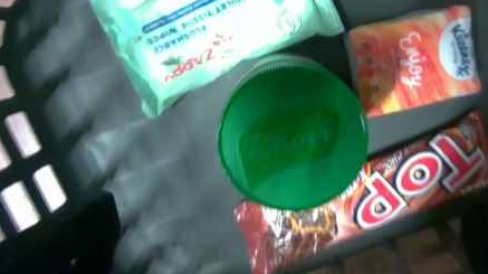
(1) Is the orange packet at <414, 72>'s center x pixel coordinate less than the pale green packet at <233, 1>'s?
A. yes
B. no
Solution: B
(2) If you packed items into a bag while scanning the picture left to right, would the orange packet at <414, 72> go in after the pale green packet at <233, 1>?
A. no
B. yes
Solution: B
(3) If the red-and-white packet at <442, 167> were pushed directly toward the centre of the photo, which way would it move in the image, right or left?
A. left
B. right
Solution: A
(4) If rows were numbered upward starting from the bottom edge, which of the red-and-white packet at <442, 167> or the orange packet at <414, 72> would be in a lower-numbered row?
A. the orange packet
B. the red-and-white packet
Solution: B
